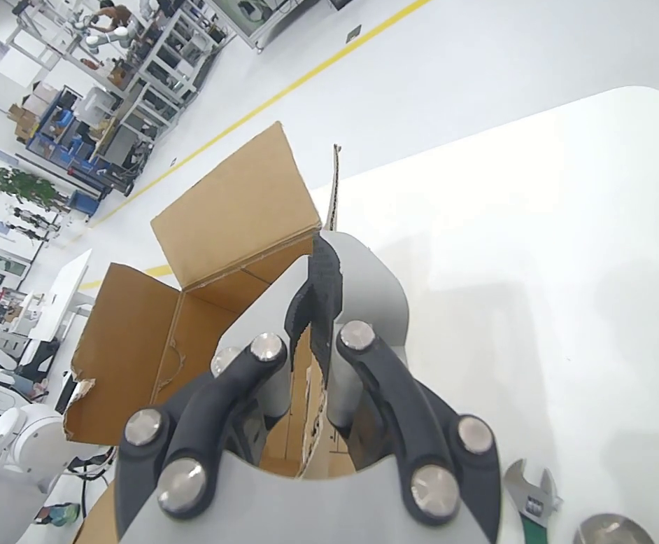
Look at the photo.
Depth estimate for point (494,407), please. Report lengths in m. 0.328 metres
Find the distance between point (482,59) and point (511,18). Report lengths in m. 0.241 metres
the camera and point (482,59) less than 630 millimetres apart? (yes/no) no
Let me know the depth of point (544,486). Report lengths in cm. 27.7 centimetres
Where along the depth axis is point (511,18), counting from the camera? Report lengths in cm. 140.5 centimetres
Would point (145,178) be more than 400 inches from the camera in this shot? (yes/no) no
